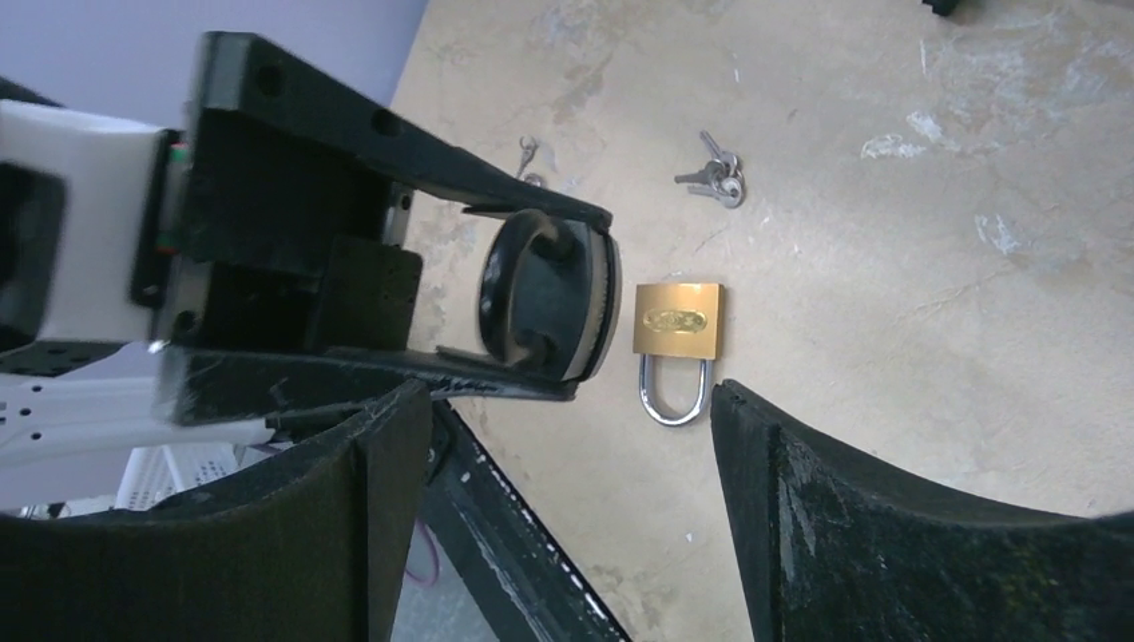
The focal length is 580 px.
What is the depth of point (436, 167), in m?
0.18
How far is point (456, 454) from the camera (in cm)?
56.8
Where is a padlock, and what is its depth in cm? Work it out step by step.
Location: (674, 306)
Opposite edges: (673, 426), (679, 284)
Span in the image = √((679 − 673)² + (426 − 284)²) = 142 px
True span ≈ 9.9 cm
Distance from the camera = focal length × true span ÷ span in the image = 580 × 9.9 ÷ 142 = 40.4 cm
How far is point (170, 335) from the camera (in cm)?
15.7
